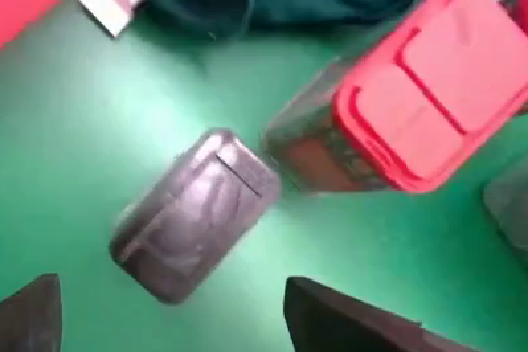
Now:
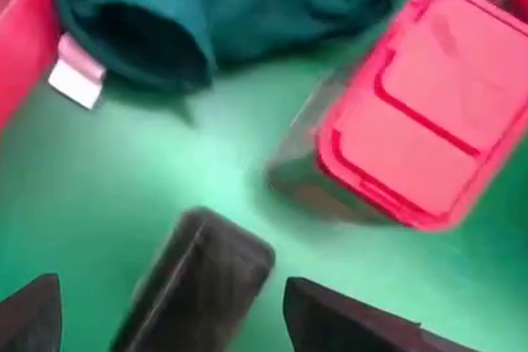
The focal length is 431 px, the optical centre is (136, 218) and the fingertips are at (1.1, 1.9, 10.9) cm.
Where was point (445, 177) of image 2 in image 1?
[435, 147]
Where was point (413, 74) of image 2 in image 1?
[430, 53]
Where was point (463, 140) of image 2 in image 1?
[456, 120]
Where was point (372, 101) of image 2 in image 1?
[391, 68]
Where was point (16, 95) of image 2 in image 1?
[45, 2]
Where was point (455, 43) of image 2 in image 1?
[470, 33]
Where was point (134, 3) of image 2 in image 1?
out of view
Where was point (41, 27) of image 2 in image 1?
out of view
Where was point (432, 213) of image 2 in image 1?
[418, 175]
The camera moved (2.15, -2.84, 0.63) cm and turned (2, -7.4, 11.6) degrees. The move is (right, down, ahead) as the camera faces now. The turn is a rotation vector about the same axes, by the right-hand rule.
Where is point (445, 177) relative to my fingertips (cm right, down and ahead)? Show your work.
Match in image 1: (435, 147)
Lens distortion: small
Corrected for the turn = (435, 147) rotated by (-2, 7.4, -11.6) degrees = (501, 86)
Shift in y = 86 − 177 = -91 px
Pixels from centre = 86 − 218 = -132 px
Depth = (focal length × move down − pixels from centre × move ahead) ÷ shift = (431 × (-2.84) − (-132) × 0.63) ÷ (-91) = (-1224.04 − (-83.16)) ÷ (-91) = -1140.88 ÷ (-91) = 12.5 cm
Right of the camera = (x − centre x) × depth ÷ focal length = (445 − 136) × 12.5 ÷ 431 = 9.0 cm
Down from the camera = (y − centre y) × depth ÷ focal length = (177 − 218) × 12.5 ÷ 431 = -1.2 cm
Offset = (right, down, depth) − fingertips = (9.0, -1.2, 12.5) − (1.1, 1.9, 10.9) = (7.9, -3.1, 1.6) cm
Between the fingers? no
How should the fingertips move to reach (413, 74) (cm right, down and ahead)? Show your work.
Match in image 1: (430, 53)
Lens distortion: small
Corrected for the turn = (430, 53) rotated by (-2, 7.4, -11.6) degrees = (471, -11)
Shift in y = -11 − 74 = -85 px
Pixels from centre = -11 − 218 = -229 px
Depth = (focal length × move down − pixels from centre × move ahead) ÷ shift = (431 × (-2.84) − (-229) × 0.63) ÷ (-85) = (-1224.04 − (-144.27)) ÷ (-85) = -1079.77 ÷ (-85) = 12.7 cm
Right of the camera = (x − centre x) × depth ÷ focal length = (413 − 136) × 12.7 ÷ 431 = 8.2 cm
Down from the camera = (y − centre y) × depth ÷ focal length = (74 − 218) × 12.7 ÷ 431 = -4.2 cm
Offset = (right, down, depth) − fingertips = (8.2, -4.2, 12.7) − (1.1, 1.9, 10.9) = (7.1, -6.1, 1.8) cm
Between the fingers? no
